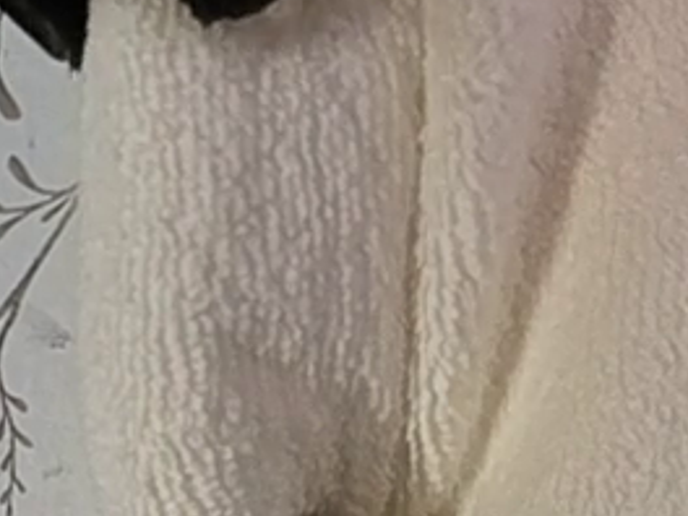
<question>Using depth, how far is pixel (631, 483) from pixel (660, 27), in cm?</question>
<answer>4.8 cm</answer>
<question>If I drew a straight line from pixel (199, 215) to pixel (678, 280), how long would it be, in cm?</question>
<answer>5.0 cm</answer>
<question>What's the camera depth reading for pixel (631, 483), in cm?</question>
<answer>8.9 cm</answer>
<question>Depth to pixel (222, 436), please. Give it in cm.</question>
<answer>8.1 cm</answer>
